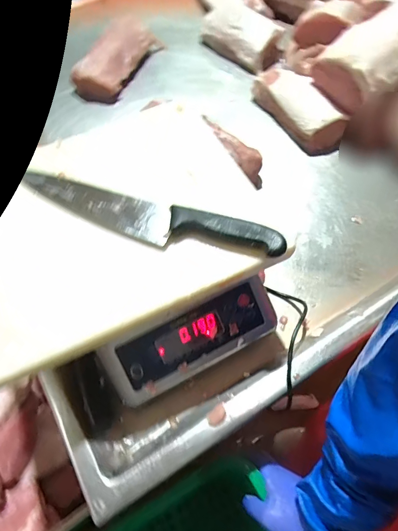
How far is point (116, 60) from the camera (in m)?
0.771
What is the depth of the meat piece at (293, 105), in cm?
71.2
